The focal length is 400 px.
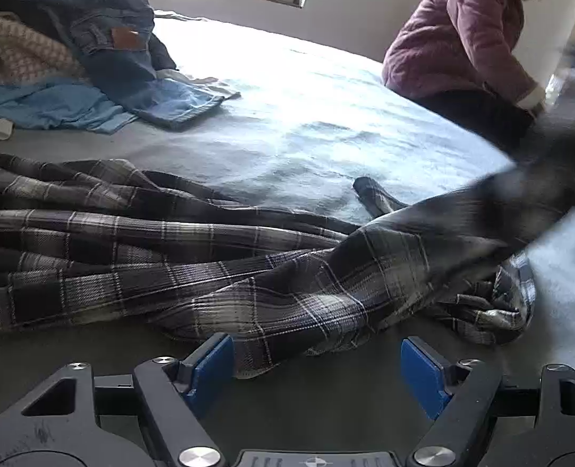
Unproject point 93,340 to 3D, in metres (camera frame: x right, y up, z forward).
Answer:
(-0.102, -0.054, 0.185)

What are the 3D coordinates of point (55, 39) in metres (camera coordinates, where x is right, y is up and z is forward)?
(-0.326, 0.270, 0.436)

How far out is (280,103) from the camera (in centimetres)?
64.4

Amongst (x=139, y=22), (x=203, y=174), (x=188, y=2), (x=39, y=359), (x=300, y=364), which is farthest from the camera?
(x=188, y=2)

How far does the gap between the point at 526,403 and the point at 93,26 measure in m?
0.60

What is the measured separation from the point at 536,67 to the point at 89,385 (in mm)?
2436

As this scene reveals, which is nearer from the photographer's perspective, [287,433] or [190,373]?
[190,373]

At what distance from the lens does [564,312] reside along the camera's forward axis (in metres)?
0.34

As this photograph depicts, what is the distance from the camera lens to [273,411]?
186 mm

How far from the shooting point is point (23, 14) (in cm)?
40.3

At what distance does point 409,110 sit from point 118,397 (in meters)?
0.92

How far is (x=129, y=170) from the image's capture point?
0.987ft

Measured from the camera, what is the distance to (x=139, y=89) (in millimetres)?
507

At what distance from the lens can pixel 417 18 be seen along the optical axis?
1067 millimetres

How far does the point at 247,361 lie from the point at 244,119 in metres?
0.41

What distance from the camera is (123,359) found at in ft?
0.60

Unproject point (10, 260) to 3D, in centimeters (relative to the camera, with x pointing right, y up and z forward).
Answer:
(-16.3, -1.4, 19.1)

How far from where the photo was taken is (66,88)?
447 millimetres

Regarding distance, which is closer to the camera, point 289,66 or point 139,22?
point 139,22

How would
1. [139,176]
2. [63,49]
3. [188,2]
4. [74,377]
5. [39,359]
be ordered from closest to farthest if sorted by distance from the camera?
[74,377]
[39,359]
[139,176]
[63,49]
[188,2]

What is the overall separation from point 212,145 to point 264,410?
317 millimetres

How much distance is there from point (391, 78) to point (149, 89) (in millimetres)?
823
